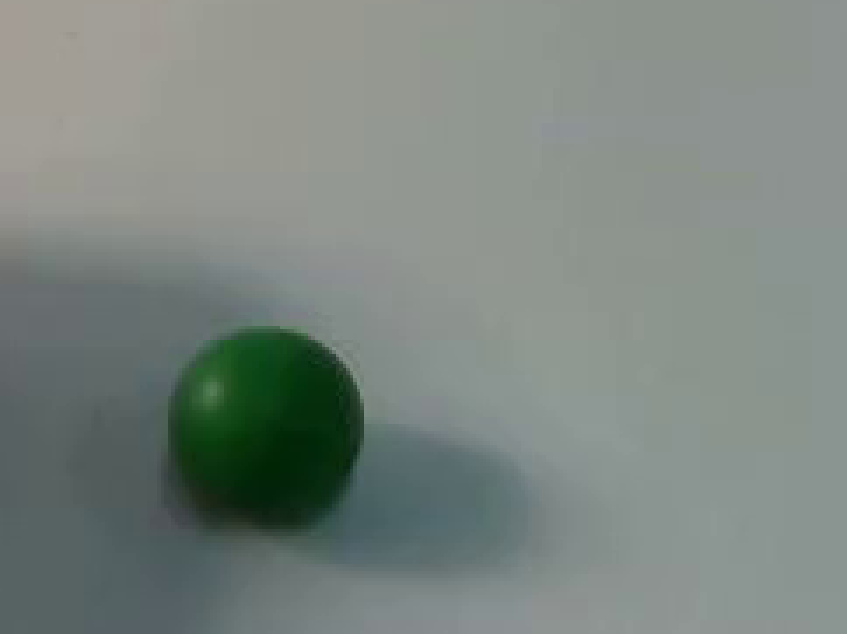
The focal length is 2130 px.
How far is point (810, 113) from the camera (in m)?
0.591
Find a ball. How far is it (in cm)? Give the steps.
Position in the image: (271, 422)
Edges: (266, 327), (266, 530)
Size in the image = 530 − 327 = 203 px
Physical size ≈ 4.6 cm
Depth = focal length × physical size ÷ size in the image = 2130 × 4.6 ÷ 203 = 48.3 cm
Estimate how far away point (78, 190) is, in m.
0.565
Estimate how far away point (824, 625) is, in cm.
46.8
